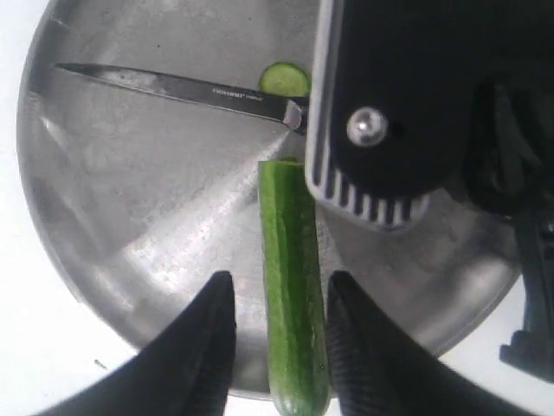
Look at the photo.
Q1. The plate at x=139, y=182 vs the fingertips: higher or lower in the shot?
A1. Higher

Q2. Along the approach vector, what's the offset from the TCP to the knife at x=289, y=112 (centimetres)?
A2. About 11.4 centimetres

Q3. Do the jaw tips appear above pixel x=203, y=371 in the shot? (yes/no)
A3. Yes

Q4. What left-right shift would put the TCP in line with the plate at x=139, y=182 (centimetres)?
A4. 7.2 centimetres left

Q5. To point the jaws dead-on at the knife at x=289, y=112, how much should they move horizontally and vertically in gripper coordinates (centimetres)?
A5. 0.5 centimetres right, 3.3 centimetres up

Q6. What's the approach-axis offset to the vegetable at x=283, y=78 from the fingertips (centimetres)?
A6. About 12.1 centimetres

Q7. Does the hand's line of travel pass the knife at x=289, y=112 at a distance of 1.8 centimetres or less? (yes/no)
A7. No

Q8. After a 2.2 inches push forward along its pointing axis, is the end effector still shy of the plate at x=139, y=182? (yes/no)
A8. Yes

